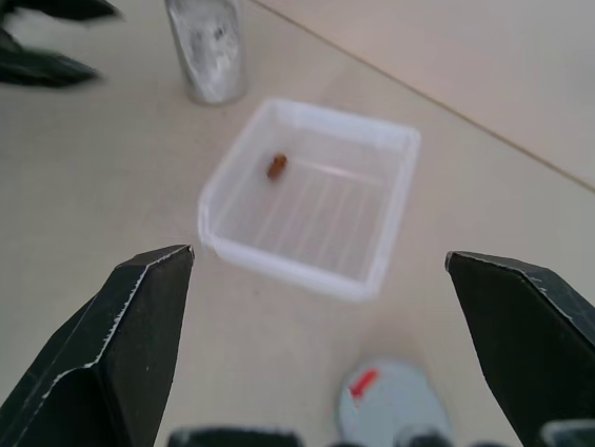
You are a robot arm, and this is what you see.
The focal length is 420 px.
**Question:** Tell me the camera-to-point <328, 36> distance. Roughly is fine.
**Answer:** ~40 centimetres

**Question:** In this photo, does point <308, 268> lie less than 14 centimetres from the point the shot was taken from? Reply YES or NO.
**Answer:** NO

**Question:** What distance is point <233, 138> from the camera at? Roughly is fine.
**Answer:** ~31 centimetres

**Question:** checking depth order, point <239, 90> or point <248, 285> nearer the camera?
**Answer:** point <248, 285>

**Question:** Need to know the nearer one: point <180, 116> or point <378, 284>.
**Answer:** point <378, 284>

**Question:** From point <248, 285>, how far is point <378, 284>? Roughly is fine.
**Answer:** ~7 centimetres

